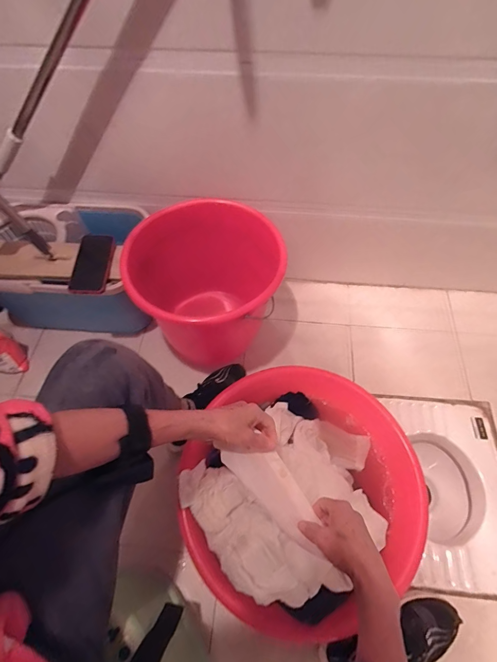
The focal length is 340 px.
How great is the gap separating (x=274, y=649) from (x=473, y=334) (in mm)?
932

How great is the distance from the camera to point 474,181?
2.449 feet

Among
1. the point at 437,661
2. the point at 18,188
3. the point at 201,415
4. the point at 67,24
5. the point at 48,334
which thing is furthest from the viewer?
the point at 48,334

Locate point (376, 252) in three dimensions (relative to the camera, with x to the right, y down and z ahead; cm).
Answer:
(36.9, -22.8, 96.9)

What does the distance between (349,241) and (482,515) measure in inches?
29.31

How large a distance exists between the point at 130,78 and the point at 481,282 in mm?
1065

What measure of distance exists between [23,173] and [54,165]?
0.075m

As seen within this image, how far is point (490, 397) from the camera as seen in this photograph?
2.993ft

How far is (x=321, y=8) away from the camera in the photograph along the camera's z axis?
534 mm

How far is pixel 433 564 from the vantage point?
2.430 ft

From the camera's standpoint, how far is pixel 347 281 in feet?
3.530

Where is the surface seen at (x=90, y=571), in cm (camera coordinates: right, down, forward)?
(-19.7, 30.0, 41.9)

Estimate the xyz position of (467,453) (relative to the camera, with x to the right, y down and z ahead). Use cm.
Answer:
(55.0, 30.6, 84.3)

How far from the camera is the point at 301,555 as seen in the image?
510 mm

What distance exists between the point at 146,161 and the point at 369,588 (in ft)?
2.896

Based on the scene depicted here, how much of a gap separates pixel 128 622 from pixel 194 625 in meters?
0.247

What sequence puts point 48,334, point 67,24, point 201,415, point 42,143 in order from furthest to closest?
point 48,334, point 42,143, point 67,24, point 201,415

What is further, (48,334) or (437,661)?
(48,334)

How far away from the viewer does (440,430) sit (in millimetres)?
869

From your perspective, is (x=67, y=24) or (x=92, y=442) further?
(x=67, y=24)

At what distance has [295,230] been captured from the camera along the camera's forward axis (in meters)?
0.936

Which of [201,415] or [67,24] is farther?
[67,24]

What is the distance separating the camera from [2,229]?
3.018 ft
